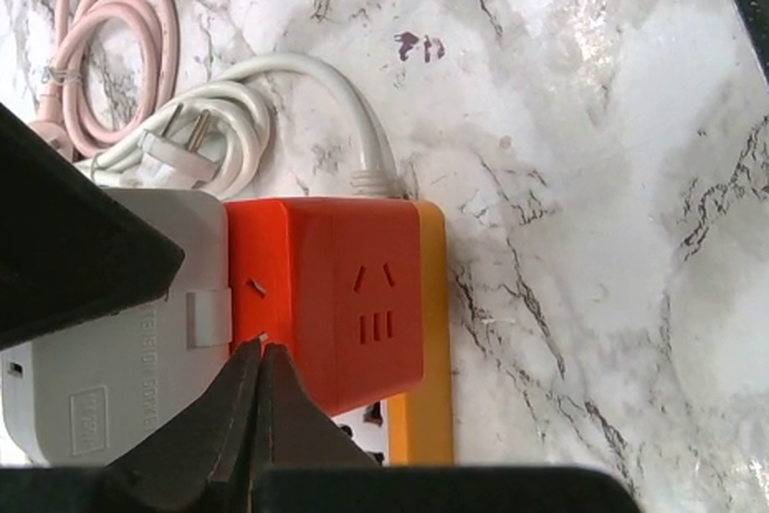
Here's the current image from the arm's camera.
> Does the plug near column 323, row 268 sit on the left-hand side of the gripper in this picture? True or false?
false
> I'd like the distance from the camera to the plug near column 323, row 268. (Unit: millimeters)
167 mm
